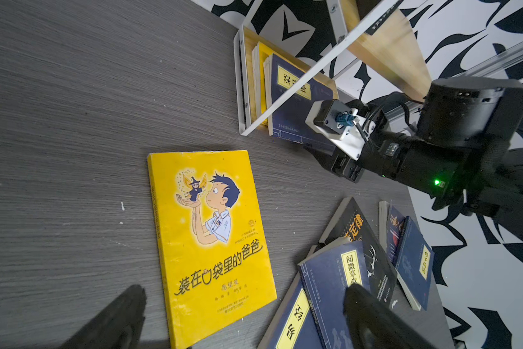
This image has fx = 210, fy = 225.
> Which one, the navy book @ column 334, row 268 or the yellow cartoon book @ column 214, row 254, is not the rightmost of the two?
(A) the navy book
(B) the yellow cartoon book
B
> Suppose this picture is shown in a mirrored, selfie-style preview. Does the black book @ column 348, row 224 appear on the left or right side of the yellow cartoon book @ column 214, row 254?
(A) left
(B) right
A
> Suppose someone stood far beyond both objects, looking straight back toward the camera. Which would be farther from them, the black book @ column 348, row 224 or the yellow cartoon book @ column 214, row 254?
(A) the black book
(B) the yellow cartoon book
B
